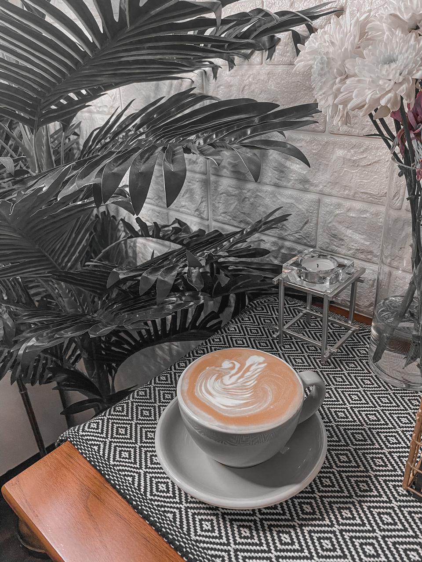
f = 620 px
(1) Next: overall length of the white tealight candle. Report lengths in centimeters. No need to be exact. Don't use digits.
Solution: Four centimetres.
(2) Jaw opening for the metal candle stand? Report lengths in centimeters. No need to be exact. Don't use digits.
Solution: Nine centimetres.
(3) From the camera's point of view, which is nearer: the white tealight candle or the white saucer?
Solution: The white saucer.
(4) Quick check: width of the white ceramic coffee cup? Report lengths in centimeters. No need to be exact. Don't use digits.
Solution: Eleven centimetres.
